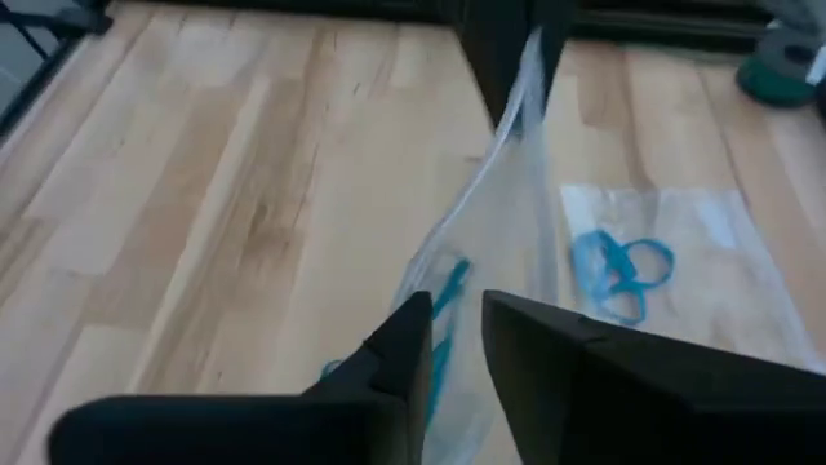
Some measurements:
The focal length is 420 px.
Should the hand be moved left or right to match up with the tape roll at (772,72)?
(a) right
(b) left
(a) right
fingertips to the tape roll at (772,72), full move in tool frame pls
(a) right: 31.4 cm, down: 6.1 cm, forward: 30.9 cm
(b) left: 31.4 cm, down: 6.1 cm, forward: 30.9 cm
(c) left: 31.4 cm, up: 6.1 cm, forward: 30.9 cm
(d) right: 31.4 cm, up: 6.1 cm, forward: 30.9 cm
(d) right: 31.4 cm, up: 6.1 cm, forward: 30.9 cm
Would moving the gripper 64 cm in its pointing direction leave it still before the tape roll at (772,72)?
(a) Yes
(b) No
(b) No
